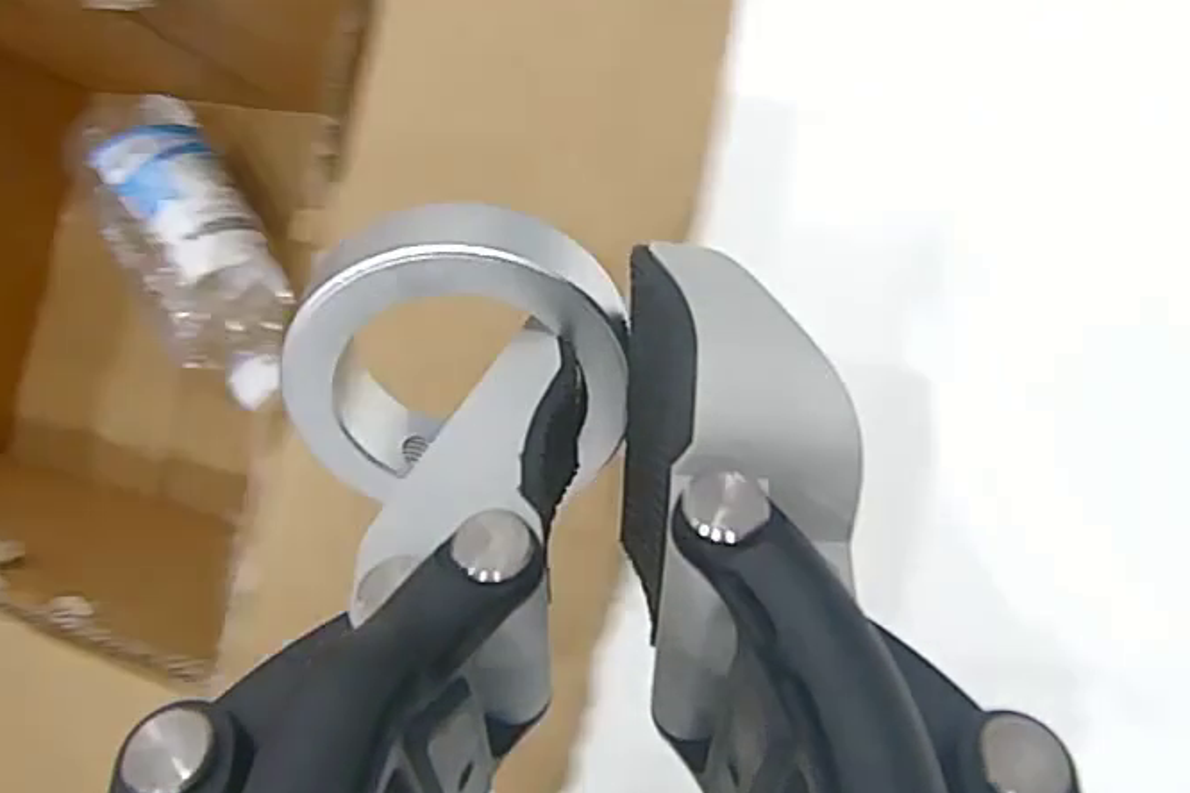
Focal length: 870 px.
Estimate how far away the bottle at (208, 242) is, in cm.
44.5
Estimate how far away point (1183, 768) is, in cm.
32.2
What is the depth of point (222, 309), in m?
0.413
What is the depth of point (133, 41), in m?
0.392
